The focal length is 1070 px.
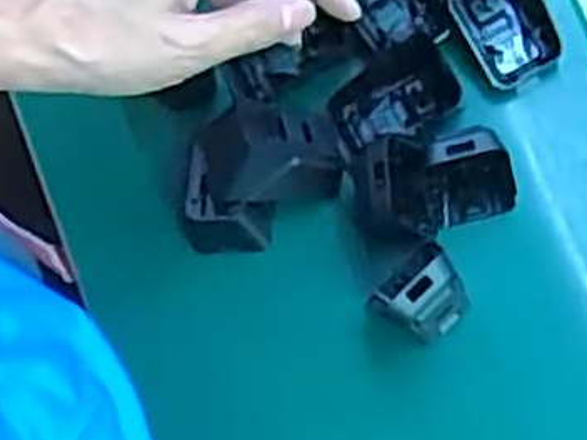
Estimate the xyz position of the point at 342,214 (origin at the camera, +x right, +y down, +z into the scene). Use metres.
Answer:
(0.026, -0.003, 0.551)

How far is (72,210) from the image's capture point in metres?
0.557

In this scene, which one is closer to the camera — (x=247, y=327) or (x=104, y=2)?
(x=104, y=2)

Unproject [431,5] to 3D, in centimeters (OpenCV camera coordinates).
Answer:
(7.2, -11.3, 55.7)

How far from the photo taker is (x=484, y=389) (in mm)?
533

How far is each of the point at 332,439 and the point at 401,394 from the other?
1.62 inches

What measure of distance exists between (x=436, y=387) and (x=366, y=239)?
3.28 inches

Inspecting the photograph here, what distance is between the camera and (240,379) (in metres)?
0.553

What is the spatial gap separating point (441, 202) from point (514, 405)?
10.9cm

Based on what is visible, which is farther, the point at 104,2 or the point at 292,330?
the point at 292,330

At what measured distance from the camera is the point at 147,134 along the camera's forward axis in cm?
54.8

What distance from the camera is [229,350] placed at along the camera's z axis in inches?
21.87

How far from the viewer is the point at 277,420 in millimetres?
548

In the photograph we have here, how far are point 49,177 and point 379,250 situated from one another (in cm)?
17.2

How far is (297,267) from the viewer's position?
0.555 meters

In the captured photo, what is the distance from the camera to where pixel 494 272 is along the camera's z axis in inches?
21.19

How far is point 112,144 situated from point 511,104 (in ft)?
0.684

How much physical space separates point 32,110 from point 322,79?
146 millimetres

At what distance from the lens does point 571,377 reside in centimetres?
52.6

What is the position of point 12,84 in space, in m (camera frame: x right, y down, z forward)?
(-0.105, -0.051, 0.412)
